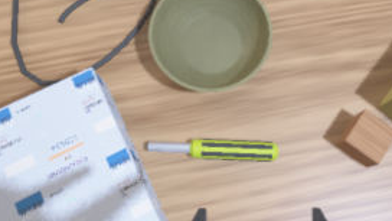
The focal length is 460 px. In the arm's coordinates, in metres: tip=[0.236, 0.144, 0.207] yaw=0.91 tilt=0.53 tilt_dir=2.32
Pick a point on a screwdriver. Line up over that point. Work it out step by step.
Screwdriver: at (221, 149)
Spot straight below the gripper: (235, 209)
Error right in the picture ≈ -0.013 m
Error up in the picture ≈ 0.047 m
Picture right, in the arm's axes = (cos(yaw), sin(yaw)) = (cos(0.91), sin(0.91)) = (0.614, 0.790)
Picture up, in the arm's axes = (-sin(yaw), cos(yaw)) = (-0.790, 0.614)
Move = error right × picture right + error up × picture up = -0.013 × (0.614, 0.790) + 0.047 × (-0.790, 0.614) = (-0.045, 0.019) m
Target = tip + move = (0.236, 0.144) + (-0.045, 0.019) = (0.191, 0.163) m
Length of the move = √((-0.045)² + 0.019²) = 0.049 m
Lined up to begin with (within 0.02 m)? 0.049 ≥ 0.02, so no
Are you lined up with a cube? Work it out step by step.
Cube: at (366, 139)
Spot straight below the gripper: (235, 209)
Error right in the picture ≈ 0.106 m
Error up in the picture ≈ 0.054 m
Picture right, in the arm's axes = (cos(yaw), sin(yaw)) = (cos(0.91), sin(0.91)) = (0.614, 0.790)
Picture up, in the arm's axes = (-sin(yaw), cos(yaw)) = (-0.790, 0.614)
Move = error right × picture right + error up × picture up = 0.106 × (0.614, 0.790) + 0.054 × (-0.790, 0.614) = (0.022, 0.117) m
Target = tip + move = (0.236, 0.144) + (0.022, 0.117) = (0.258, 0.261) m
Length of the move = √(0.022² + 0.117²) = 0.119 m
Lined up (within 0.02 m)? 0.119 ≥ 0.02, so no
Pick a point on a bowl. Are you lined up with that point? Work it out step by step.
Bowl: at (211, 34)
Spot straight below the gripper: (235, 209)
Error right in the picture ≈ -0.024 m
Error up in the picture ≈ 0.155 m
Picture right, in the arm's axes = (cos(yaw), sin(yaw)) = (cos(0.91), sin(0.91)) = (0.614, 0.790)
Picture up, in the arm's axes = (-sin(yaw), cos(yaw)) = (-0.790, 0.614)
Move = error right × picture right + error up × picture up = -0.024 × (0.614, 0.790) + 0.155 × (-0.790, 0.614) = (-0.137, 0.076) m
Target = tip + move = (0.236, 0.144) + (-0.137, 0.076) = (0.099, 0.220) m
Length of the move = √((-0.137)² + 0.076²) = 0.157 m
Lined up (within 0.02 m)? 0.157 ≥ 0.02, so no
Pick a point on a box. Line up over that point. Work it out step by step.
Box: at (13, 210)
Spot straight below the gripper: (235, 209)
Error right in the picture ≈ -0.160 m
Error up in the picture ≈ 0.000 m
Picture right, in the arm's axes = (cos(yaw), sin(yaw)) = (cos(0.91), sin(0.91)) = (0.614, 0.790)
Picture up, in the arm's axes = (-sin(yaw), cos(yaw)) = (-0.790, 0.614)
Move = error right × picture right + error up × picture up = -0.160 × (0.614, 0.790) + 0.000 × (-0.790, 0.614) = (-0.098, -0.126) m
Target = tip + move = (0.236, 0.144) + (-0.098, -0.126) = (0.138, 0.018) m
Length of the move = √((-0.098)² + (-0.126)²) = 0.160 m
Lined up to begin with (within 0.02 m)? 0.160 ≥ 0.02, so no
